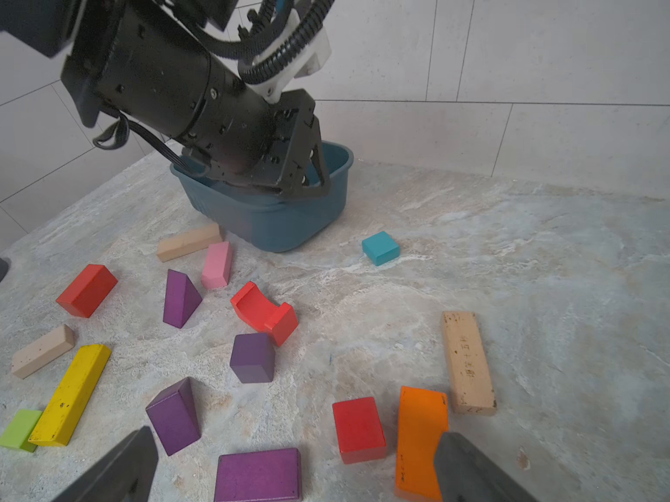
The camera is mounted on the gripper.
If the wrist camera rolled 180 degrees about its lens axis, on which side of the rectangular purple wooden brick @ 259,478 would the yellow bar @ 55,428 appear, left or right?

right

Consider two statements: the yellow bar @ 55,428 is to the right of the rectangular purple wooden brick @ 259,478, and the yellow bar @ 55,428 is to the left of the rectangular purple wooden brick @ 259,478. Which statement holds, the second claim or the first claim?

the second claim

